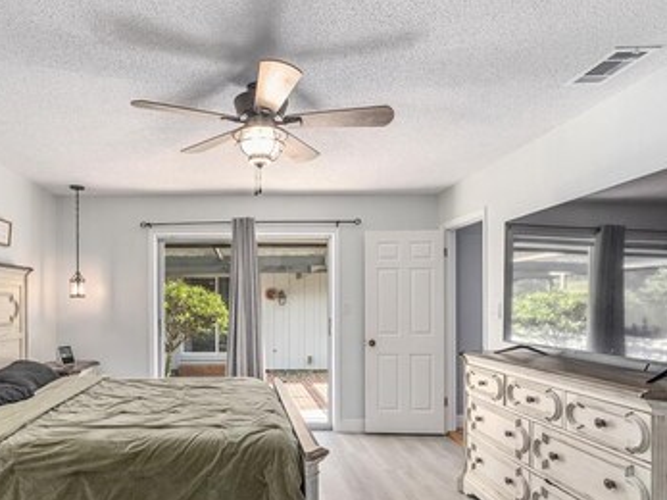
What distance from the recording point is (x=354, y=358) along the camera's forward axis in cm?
508

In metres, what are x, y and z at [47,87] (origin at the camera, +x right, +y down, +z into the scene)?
(-1.48, -0.83, 2.40)

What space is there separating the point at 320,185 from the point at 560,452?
3016 mm

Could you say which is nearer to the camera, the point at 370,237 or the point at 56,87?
the point at 56,87

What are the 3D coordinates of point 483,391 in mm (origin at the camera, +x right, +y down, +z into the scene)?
(918, 913, 3225)

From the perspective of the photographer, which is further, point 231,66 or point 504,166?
point 504,166

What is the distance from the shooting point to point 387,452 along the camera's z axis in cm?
430

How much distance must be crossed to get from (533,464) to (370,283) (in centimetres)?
258

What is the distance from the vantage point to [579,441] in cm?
235

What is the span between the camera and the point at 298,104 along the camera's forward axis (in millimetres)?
2870

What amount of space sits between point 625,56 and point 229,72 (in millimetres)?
1829

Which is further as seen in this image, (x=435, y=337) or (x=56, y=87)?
(x=435, y=337)

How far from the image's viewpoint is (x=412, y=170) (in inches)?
173

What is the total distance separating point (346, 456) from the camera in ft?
13.6

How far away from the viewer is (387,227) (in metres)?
5.32

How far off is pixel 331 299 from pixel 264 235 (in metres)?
0.97

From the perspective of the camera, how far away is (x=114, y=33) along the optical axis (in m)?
2.01

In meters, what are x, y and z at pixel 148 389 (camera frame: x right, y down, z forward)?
(-1.31, 0.98, 3.19)

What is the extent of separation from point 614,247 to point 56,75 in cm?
282

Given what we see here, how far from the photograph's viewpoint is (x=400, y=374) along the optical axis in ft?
16.3

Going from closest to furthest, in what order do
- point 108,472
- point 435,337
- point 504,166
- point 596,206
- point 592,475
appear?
1. point 108,472
2. point 592,475
3. point 596,206
4. point 504,166
5. point 435,337

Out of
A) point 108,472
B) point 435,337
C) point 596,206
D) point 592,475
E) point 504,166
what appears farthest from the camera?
point 435,337

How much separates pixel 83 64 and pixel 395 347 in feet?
12.4
